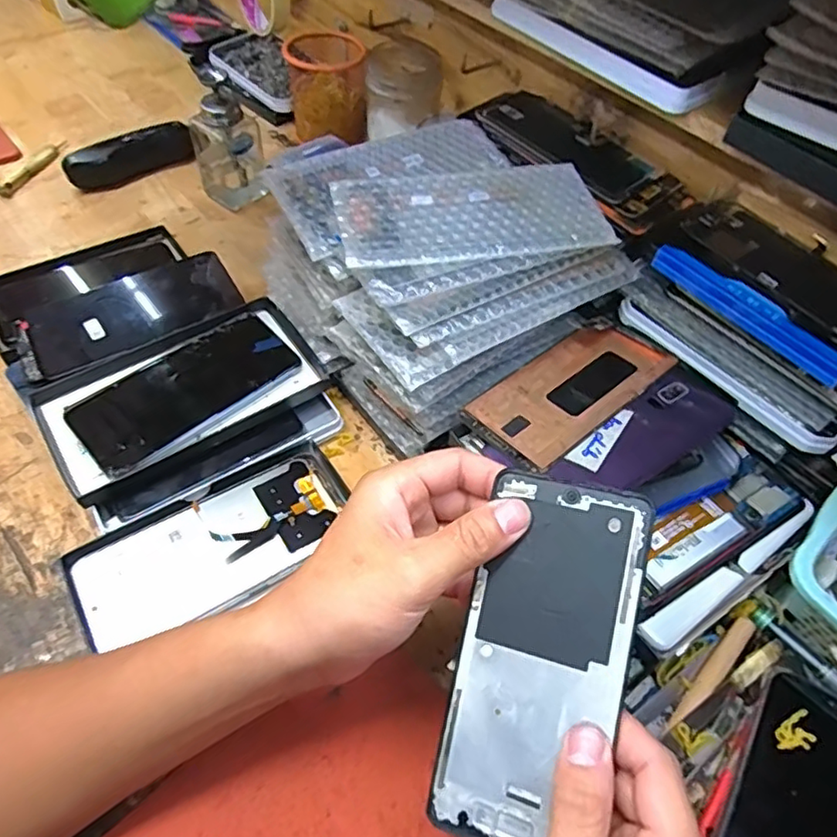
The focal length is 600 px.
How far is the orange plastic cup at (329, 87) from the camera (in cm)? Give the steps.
Opposite edges: (322, 32), (322, 137)
Real size ~ 12.0 cm
Size in the image = 137 - 32 = 105 px
Distance from the camera = focal length * real size / size in the image = 600 * 12.0 / 105 = 68.6 cm
